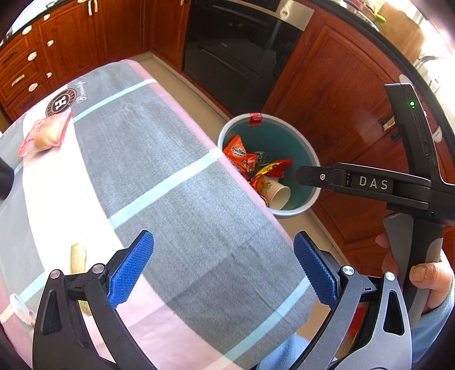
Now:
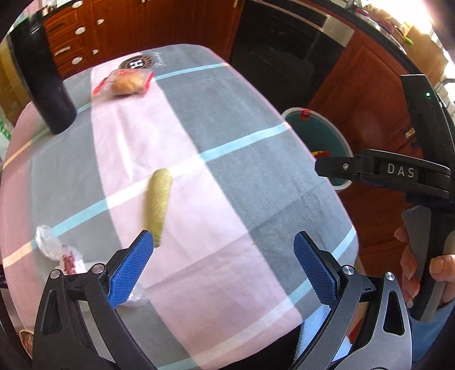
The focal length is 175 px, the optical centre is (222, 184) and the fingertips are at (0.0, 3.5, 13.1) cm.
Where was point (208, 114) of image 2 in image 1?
[118, 161]
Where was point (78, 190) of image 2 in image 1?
[26, 265]
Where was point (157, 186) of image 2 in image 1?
[74, 265]
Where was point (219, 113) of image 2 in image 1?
[130, 157]
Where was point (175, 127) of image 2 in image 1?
[84, 187]
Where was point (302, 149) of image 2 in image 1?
[236, 184]
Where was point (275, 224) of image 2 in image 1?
[197, 291]
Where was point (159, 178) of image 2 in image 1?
[74, 256]
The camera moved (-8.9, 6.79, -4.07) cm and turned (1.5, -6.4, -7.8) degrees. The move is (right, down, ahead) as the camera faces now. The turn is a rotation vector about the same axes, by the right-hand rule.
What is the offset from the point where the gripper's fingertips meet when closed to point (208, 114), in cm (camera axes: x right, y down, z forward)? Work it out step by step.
Match in image 1: (118, 161)
Lens distortion: too large to triangulate
Estimated depth: about 25.6 cm
Right of the camera: about -2.1 cm
Down from the camera: about -11.0 cm
From the fingertips = (right, down, depth) - fingertips = (-2.1, -11.0, 25.6) - (0.0, 3.5, 13.1) = (-2.1, -14.5, 12.5) cm
Between the fingers? no
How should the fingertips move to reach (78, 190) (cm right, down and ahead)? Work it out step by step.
Match in image 1: (26, 265)
Lens distortion: too large to triangulate
Estimated depth: about 17.2 cm
Right of the camera: about -18.8 cm
Down from the camera: about 0.7 cm
From the fingertips = (right, down, depth) - fingertips = (-18.8, 0.7, 17.2) - (0.0, 3.5, 13.1) = (-18.8, -2.8, 4.1) cm
Between the fingers? no
